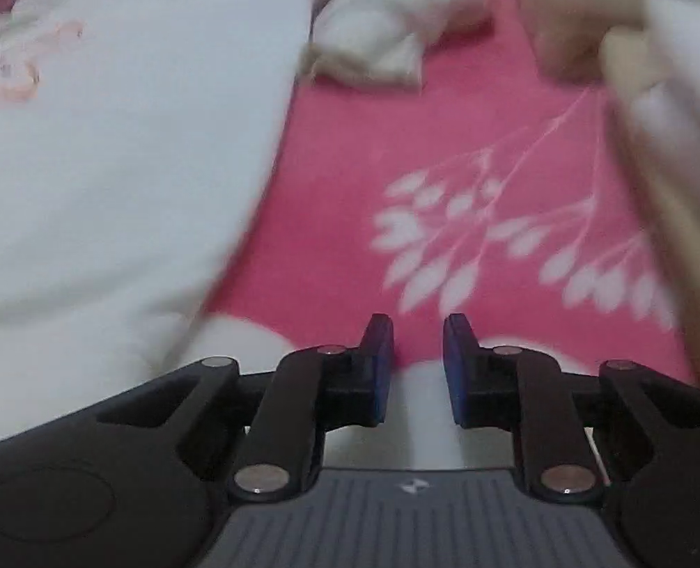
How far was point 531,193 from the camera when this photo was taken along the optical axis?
0.698 ft

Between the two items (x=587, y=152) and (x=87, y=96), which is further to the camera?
(x=87, y=96)

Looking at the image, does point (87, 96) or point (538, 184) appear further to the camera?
point (87, 96)

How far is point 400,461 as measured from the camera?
14.5 centimetres

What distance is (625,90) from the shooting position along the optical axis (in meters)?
0.183

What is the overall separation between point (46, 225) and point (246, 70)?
147 millimetres

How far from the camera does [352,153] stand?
0.244 m

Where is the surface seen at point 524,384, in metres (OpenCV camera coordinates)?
(0.029, 0.018, 0.085)

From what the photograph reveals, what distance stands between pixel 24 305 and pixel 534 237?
21.6cm

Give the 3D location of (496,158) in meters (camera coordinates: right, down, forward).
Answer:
(0.068, -0.058, 0.230)

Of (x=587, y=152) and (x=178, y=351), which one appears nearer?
(x=178, y=351)

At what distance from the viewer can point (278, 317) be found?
0.188m

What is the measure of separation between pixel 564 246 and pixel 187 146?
0.604 ft

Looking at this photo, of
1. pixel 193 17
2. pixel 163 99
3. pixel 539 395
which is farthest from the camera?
pixel 193 17

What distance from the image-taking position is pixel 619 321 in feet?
0.542

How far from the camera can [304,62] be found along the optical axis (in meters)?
0.282

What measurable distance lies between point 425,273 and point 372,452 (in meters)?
0.074

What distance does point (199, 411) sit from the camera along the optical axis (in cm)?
7.7

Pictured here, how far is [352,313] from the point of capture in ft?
0.611

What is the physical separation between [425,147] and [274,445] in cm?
19.8

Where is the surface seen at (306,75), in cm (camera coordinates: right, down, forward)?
(-2.8, -12.0, 28.5)

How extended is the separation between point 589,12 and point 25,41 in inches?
20.65

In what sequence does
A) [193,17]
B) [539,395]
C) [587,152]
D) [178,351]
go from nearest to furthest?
[539,395] < [178,351] < [587,152] < [193,17]
